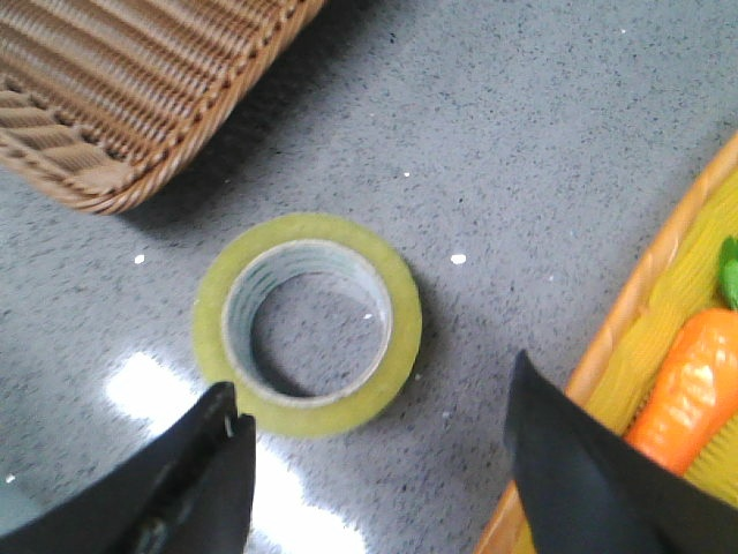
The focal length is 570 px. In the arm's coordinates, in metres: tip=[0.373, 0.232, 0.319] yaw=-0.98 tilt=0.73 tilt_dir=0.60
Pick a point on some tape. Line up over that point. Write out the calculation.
Tape: pixel (288, 247)
Where the gripper would land: (385, 459)
Error right in the image ~ -0.045 m
Error up in the image ~ 0.099 m
Image right, in the arm's axes = (cos(yaw), sin(yaw)) = (cos(-0.98), sin(-0.98)) = (0.557, -0.830)
Image up, in the arm's axes = (-sin(yaw), cos(yaw)) = (0.830, 0.557)
Move = error right * image right + error up * image up = -0.045 * (0.557, -0.830) + 0.099 * (0.830, 0.557) = (0.057, 0.092) m
Target = tip + move = (0.373, 0.232) + (0.057, 0.092) = (0.430, 0.324) m
Distance to move = sqrt(0.057**2 + 0.092**2) = 0.108 m
Lined up to begin with (within 0.02 m)? 0.108 >= 0.02, so no
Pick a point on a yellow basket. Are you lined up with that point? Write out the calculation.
Yellow basket: pixel (670, 285)
Where the gripper would land: (385, 459)
Error right in the image ~ 0.138 m
Error up in the image ~ 0.073 m
Image right, in the arm's axes = (cos(yaw), sin(yaw)) = (cos(-0.98), sin(-0.98)) = (0.557, -0.830)
Image up, in the arm's axes = (-sin(yaw), cos(yaw)) = (0.830, 0.557)
Move = error right * image right + error up * image up = 0.138 * (0.557, -0.830) + 0.073 * (0.830, 0.557) = (0.137, -0.074) m
Target = tip + move = (0.373, 0.232) + (0.137, -0.074) = (0.510, 0.158) m
Distance to move = sqrt(0.137**2 + (-0.074)**2) = 0.156 m
Lined up (within 0.02 m)? 0.156 >= 0.02, so no
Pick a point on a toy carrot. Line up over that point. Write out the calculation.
Toy carrot: pixel (693, 401)
Where the gripper would land: (385, 459)
Error right in the image ~ 0.143 m
Error up in the image ~ 0.021 m
Image right, in the arm's axes = (cos(yaw), sin(yaw)) = (cos(-0.98), sin(-0.98)) = (0.557, -0.830)
Image up, in the arm's axes = (-sin(yaw), cos(yaw)) = (0.830, 0.557)
Move = error right * image right + error up * image up = 0.143 * (0.557, -0.830) + 0.021 * (0.830, 0.557) = (0.097, -0.107) m
Target = tip + move = (0.373, 0.232) + (0.097, -0.107) = (0.470, 0.125) m
Distance to move = sqrt(0.097**2 + (-0.107)**2) = 0.144 m
Lined up to begin with (within 0.02 m)? 0.144 >= 0.02, so no
